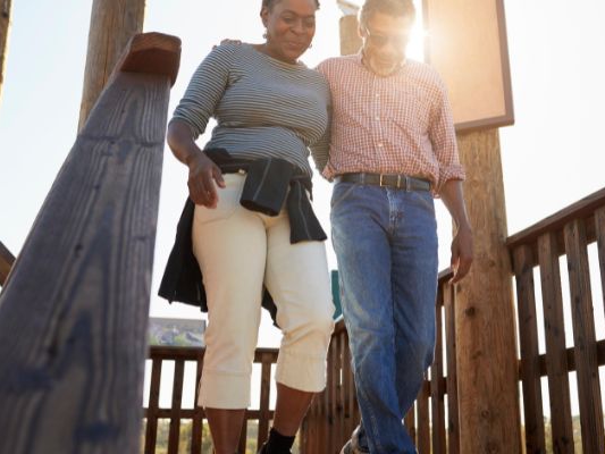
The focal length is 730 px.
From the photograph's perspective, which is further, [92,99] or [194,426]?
[194,426]

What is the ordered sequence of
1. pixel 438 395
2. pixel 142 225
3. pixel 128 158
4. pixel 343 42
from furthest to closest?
pixel 343 42 > pixel 438 395 > pixel 128 158 > pixel 142 225

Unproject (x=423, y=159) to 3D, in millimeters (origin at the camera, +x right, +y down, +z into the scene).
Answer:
(426, -237, 2553)

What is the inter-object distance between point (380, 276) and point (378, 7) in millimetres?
943

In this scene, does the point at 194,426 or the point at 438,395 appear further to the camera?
the point at 194,426

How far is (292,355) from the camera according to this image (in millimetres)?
2039

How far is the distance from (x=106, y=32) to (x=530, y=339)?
7.51 feet

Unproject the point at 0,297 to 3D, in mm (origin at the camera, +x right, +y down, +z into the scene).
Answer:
(-278, 65, 662)

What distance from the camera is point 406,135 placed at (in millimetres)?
2558

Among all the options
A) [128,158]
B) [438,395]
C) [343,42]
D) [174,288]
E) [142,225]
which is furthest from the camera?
[343,42]

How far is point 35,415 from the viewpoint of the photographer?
19.9 inches

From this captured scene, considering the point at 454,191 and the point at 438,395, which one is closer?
the point at 454,191

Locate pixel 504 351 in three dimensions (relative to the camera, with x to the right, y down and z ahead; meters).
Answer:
(0.88, 0.54, 3.19)

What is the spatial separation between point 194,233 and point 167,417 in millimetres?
3754

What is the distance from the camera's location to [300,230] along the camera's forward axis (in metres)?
2.09

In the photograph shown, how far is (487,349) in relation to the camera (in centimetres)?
321

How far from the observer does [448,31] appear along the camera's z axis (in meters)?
4.05

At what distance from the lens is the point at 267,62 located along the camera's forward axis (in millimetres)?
2336

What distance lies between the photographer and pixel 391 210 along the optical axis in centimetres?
239

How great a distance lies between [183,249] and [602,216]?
4.97 ft

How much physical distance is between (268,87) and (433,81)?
2.50 feet

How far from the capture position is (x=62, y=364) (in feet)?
1.78

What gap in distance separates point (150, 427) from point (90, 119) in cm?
486
